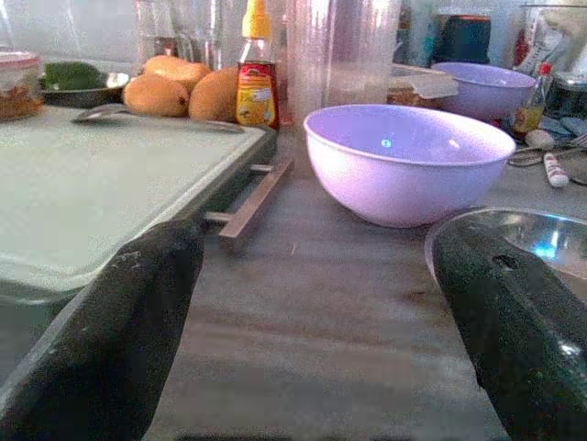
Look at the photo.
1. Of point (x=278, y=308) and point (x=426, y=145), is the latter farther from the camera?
Yes
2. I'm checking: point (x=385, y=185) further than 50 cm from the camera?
No
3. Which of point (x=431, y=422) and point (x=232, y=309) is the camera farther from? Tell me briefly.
I think point (x=232, y=309).
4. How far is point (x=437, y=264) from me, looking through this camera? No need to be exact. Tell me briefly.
Close to 9 cm.
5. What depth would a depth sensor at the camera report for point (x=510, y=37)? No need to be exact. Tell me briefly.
I'd say 61 cm.
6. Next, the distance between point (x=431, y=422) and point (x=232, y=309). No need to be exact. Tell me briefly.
The distance is about 10 cm.
